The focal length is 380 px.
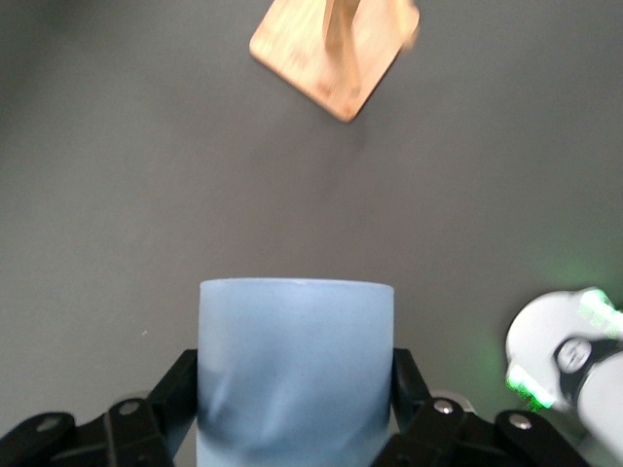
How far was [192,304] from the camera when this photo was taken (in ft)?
1.832

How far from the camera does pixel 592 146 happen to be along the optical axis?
1.721 ft

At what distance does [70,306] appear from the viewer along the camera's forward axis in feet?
1.818

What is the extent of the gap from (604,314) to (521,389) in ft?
0.622

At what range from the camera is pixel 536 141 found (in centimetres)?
52.1

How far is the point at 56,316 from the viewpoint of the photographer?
0.557 meters

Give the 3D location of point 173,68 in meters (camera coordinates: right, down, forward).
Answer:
(-0.183, -0.216, 0.486)

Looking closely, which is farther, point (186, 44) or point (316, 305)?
point (186, 44)

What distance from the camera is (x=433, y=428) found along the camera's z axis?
0.326ft

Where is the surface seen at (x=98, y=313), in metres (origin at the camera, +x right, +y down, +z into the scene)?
(-0.322, 0.118, 0.558)

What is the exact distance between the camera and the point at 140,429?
0.100 m

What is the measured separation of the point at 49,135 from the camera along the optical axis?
0.500 metres

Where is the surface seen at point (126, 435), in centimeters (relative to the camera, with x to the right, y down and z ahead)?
(-4.9, 5.2, 9.6)

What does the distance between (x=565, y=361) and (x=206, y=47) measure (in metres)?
0.604

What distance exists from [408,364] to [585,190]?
21.51 inches

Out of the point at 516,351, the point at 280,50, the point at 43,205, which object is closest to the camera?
the point at 280,50

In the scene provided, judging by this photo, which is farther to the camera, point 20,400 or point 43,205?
point 20,400

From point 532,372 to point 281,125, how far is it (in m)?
0.491

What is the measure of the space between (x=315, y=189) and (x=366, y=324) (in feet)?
1.369

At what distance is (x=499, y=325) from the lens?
58.1cm

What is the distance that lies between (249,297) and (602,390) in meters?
0.478

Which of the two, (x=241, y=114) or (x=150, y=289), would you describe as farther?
(x=150, y=289)

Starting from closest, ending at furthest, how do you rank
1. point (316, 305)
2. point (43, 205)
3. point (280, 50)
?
point (316, 305), point (280, 50), point (43, 205)
